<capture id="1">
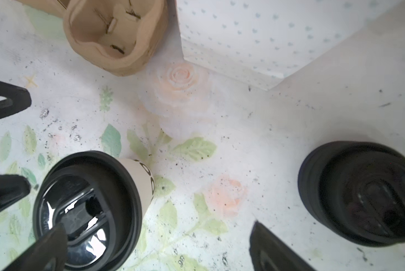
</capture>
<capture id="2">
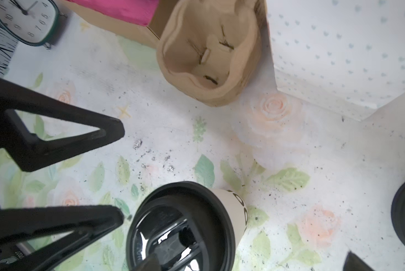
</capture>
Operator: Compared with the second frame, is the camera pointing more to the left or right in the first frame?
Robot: Right.
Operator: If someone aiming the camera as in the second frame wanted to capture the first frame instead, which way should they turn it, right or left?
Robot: Right.
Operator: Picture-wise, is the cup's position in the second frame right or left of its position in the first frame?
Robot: Right.
